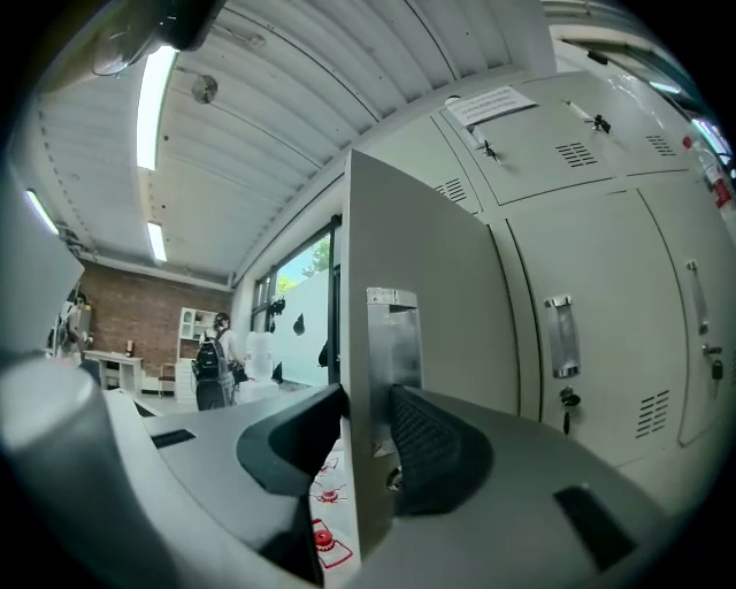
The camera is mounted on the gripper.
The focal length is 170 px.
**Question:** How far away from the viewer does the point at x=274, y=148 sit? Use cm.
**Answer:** about 119.9 centimeters

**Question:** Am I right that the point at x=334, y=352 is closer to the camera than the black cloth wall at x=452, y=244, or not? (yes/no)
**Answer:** black cloth wall not found

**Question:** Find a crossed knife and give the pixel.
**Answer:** not found

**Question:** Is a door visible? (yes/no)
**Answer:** yes

